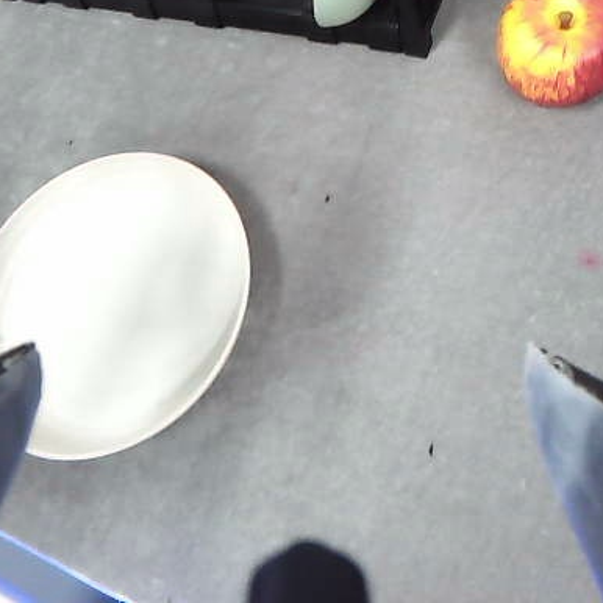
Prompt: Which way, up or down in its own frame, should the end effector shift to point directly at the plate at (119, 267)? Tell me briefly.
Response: Shift down.

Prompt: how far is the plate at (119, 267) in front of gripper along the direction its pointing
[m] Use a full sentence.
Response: Only counting the approach direction, the plate at (119, 267) is forward of the fingertip plane by 0.32 metres.

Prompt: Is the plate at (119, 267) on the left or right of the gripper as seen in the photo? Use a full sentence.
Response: From the hand's current position, the plate at (119, 267) is to the left.

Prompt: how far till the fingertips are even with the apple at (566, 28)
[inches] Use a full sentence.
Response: In the gripper's forward direction, the gap from the tips to the apple at (566, 28) measures 11 inches.

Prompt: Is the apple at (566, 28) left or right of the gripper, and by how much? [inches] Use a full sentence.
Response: For the fingers to line up with the apple at (566, 28), the hand should shift 6 inches right.

